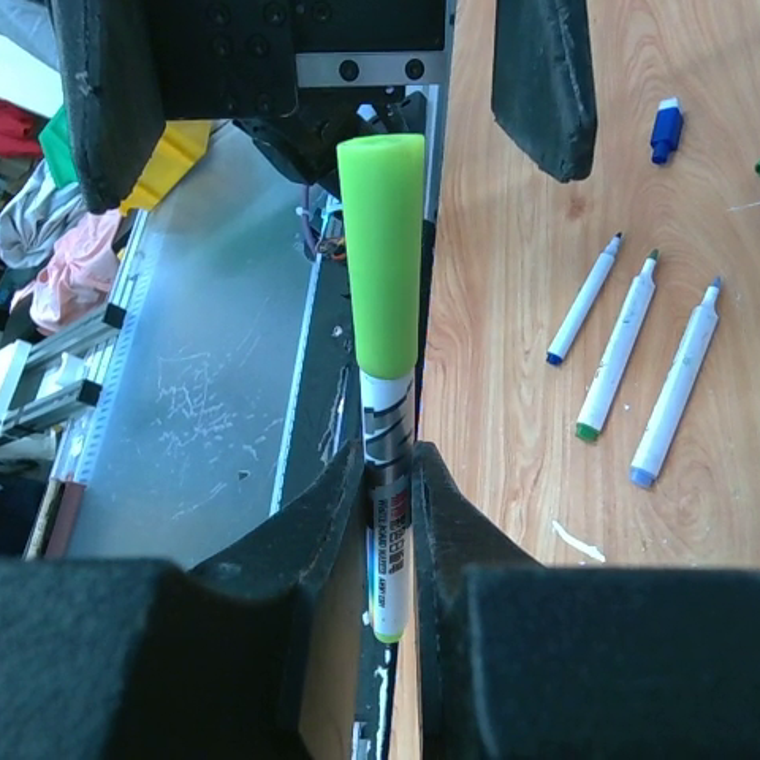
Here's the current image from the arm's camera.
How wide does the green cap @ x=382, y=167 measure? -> 0.4 inches.
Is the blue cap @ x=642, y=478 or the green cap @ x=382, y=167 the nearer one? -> The green cap.
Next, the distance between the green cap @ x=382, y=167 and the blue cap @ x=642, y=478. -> 9.8 inches.
